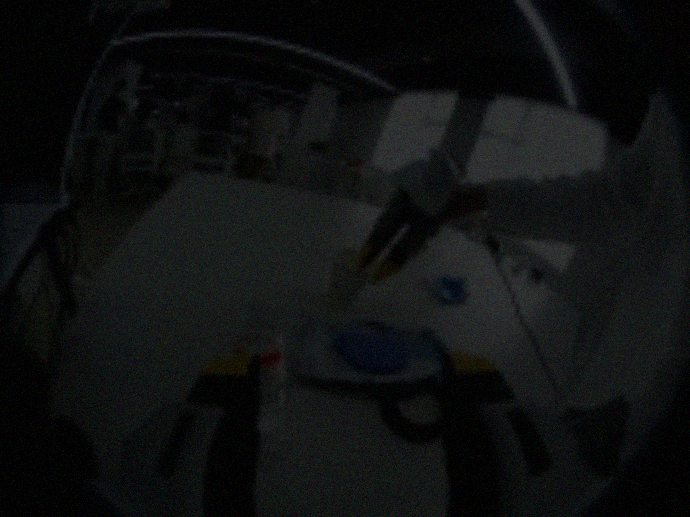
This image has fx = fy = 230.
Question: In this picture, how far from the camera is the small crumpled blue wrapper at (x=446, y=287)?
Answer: approx. 21.5 inches

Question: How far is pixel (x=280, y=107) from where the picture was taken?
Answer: approx. 85.5 inches

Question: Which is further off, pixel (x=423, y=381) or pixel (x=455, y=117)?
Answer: pixel (x=455, y=117)

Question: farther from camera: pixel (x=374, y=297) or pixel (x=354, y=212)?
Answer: pixel (x=354, y=212)

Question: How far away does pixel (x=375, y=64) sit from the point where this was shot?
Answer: approx. 125.1 inches

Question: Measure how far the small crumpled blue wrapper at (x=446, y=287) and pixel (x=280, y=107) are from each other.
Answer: approx. 105.6 inches

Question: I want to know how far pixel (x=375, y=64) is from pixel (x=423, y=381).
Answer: approx. 190.9 inches

